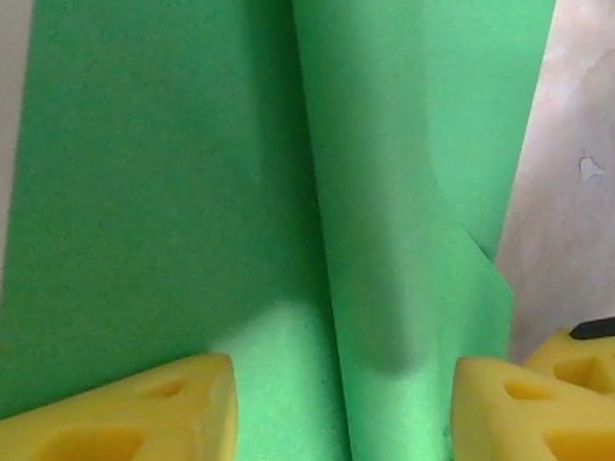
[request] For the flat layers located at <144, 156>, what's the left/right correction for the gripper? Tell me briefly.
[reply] Maybe 0.024 meters to the left.
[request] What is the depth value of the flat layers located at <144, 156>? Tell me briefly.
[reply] 0.080 meters.
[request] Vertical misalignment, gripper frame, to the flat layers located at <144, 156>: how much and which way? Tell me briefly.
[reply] Should be 0.036 meters up.
